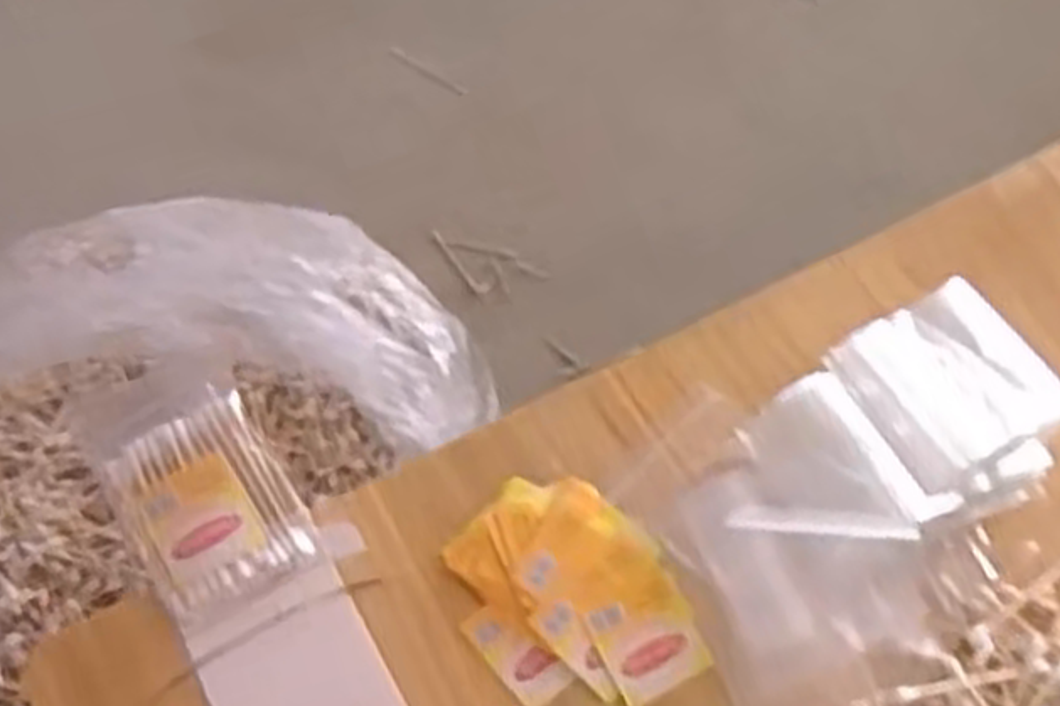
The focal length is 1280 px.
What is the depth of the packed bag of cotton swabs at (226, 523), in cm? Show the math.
Endpoints: (163, 423), (256, 595)
Actual size ≈ 7.3 cm
Apparent size = √((256 - 163)² + (595 - 423)²) = 196 px
Depth = focal length · actual size / apparent size = 1280 · 7.3 / 196 = 47.7 cm
